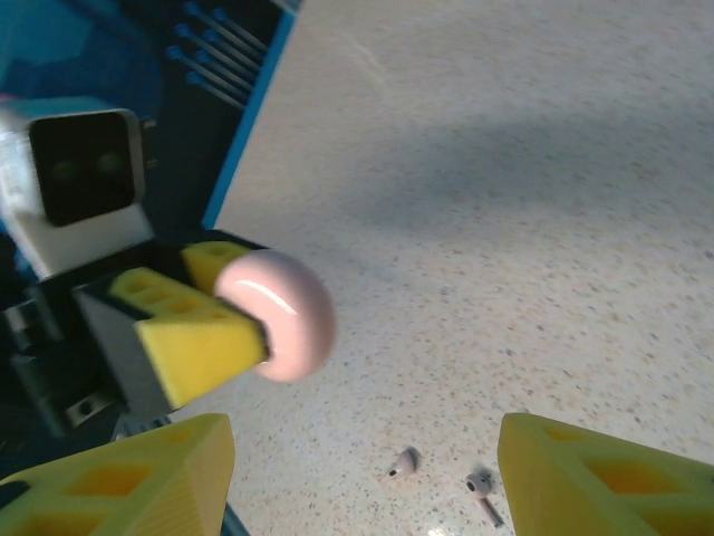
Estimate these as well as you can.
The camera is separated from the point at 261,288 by fourteen centimetres.
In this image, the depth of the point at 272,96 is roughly sixty-seven centimetres.
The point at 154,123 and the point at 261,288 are sixty-four centimetres apart.
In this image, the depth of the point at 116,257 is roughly eighteen centimetres.
